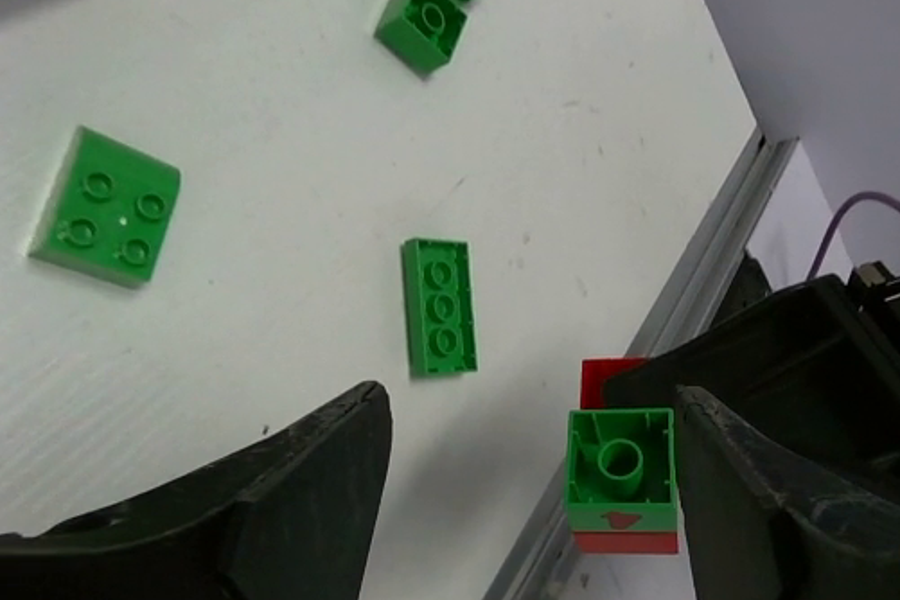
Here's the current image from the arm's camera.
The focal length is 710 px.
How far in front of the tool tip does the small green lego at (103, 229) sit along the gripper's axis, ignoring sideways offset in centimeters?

approximately 8.1 centimeters

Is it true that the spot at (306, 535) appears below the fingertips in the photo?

yes

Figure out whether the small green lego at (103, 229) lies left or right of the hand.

left

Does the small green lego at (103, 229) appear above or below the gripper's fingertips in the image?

above

